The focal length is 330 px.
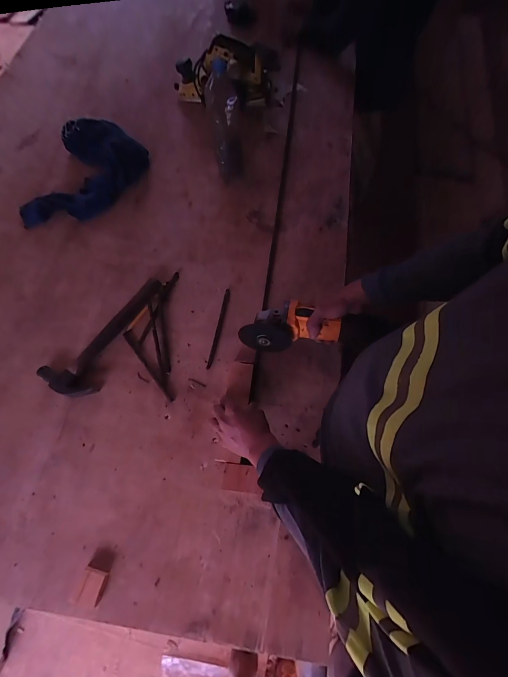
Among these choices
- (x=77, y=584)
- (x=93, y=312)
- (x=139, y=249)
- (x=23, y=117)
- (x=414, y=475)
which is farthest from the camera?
(x=23, y=117)

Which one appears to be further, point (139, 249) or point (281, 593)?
point (139, 249)

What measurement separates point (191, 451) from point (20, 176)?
909mm

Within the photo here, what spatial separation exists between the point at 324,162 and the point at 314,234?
236 mm

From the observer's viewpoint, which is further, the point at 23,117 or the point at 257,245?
the point at 23,117

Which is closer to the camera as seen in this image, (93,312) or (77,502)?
(77,502)

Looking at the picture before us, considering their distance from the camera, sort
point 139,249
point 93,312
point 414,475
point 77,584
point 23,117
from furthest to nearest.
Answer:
point 23,117
point 139,249
point 93,312
point 77,584
point 414,475

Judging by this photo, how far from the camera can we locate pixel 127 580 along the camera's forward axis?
569 mm

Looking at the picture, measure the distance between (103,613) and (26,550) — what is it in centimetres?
18.4

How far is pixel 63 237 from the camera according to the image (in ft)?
2.78

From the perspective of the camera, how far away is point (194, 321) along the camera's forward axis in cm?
75.4

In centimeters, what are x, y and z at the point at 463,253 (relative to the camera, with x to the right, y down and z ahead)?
(29.8, -12.1, 46.3)

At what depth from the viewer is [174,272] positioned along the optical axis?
0.80 m

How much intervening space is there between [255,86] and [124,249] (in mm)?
621

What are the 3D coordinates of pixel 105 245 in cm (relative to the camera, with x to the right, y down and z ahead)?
(-38.6, -24.3, 84.5)

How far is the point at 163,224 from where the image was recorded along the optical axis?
2.791 feet

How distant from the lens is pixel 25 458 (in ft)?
2.12

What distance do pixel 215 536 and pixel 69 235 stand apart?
796 millimetres

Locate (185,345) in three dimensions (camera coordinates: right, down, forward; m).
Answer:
(-0.154, 0.016, 0.734)

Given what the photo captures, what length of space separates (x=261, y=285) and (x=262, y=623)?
2.149 ft

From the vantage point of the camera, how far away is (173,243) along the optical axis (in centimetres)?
83.9

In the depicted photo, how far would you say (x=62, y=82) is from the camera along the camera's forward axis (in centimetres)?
112.3

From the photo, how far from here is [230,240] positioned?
83.6 centimetres
